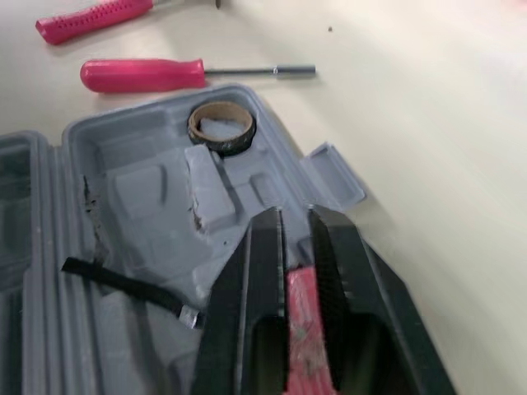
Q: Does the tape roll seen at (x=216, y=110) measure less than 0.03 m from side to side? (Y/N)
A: N
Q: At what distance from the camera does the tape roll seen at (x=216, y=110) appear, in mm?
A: 207 mm or so.
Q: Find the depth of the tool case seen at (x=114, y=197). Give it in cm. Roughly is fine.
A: That's 17 cm.
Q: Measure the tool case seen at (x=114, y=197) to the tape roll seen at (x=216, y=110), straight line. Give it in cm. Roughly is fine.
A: Estimated: 8 cm.
